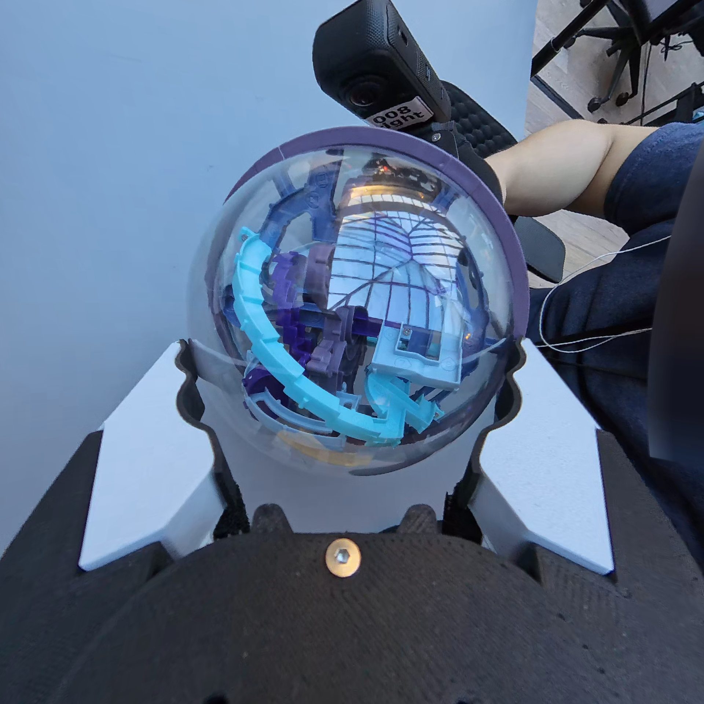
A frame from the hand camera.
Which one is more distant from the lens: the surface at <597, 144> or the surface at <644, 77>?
The surface at <644, 77>.
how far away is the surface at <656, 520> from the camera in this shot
5.9 cm.
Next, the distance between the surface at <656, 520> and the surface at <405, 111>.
22.3 cm.
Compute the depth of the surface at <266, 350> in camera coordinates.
10.2 cm.
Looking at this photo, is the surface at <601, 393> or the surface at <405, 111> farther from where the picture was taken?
The surface at <601, 393>.
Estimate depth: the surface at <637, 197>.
33.4 cm.
